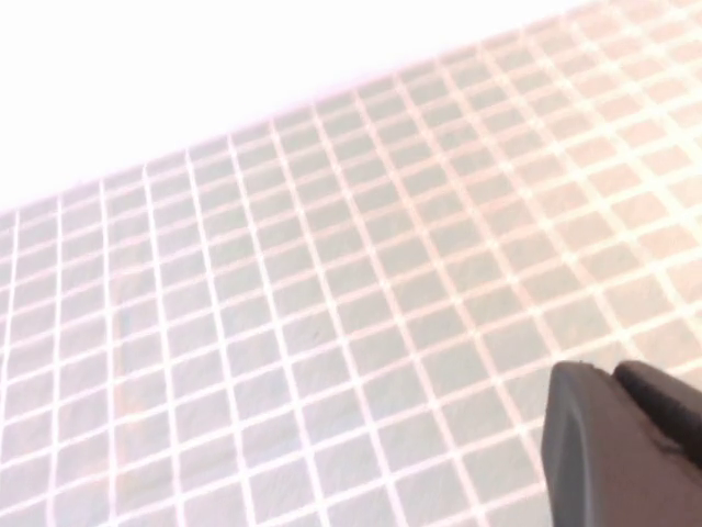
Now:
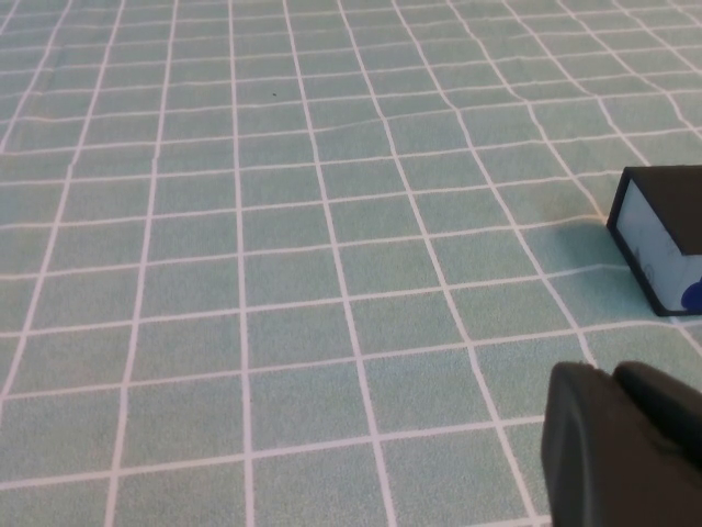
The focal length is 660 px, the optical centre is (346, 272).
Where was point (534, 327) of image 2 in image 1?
out of view
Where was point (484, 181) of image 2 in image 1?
[516, 422]
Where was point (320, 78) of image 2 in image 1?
[349, 301]
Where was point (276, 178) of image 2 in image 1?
[344, 452]
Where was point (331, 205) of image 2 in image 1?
[396, 479]
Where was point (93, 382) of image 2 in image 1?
out of view
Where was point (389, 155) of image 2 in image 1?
[430, 400]
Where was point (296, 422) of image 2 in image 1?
out of view
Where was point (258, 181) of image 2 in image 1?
[330, 459]
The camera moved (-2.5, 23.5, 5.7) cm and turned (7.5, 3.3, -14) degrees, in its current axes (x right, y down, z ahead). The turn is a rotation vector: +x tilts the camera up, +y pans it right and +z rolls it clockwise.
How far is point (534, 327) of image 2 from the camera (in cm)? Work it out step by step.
Match in image 1: out of view, so can't triangulate
Depth: about 29.5 cm
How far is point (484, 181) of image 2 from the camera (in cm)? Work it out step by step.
Match in image 1: (516, 422)
Lens distortion: small
Corrected for the turn = (516, 422) rotated by (-7.5, -3.3, 14) degrees = (430, 547)
Disparity in y = 547 - 181 = 366 px
Pixels from centre = 547 - 272 = 275 px
Depth = (focal length * move down - pixels from centre * move ahead) / disparity = (660 * 23.5 - 275 * 5.7) / 366 = (15510 - 1567.5) / 366 = 13942.5 / 366 = 38.1 cm
